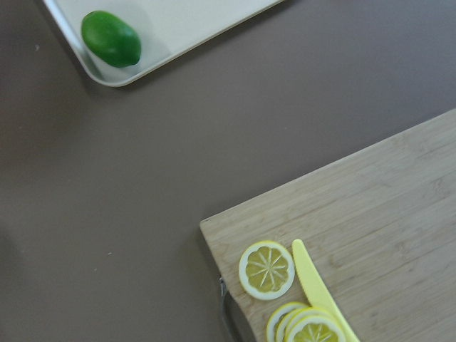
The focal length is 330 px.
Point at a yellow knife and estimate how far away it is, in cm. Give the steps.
Location: (317, 293)
Endpoints: (308, 301), (328, 290)
Apparent span = √((328 - 308)² + (301 - 290)²) = 23 px
Real span ≈ 2.3 cm
Depth = focal length × real span / apparent span = 330 × 2.3 / 23 = 33.0 cm
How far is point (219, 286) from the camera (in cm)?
35.4
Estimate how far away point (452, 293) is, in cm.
35.0
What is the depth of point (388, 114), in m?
0.395
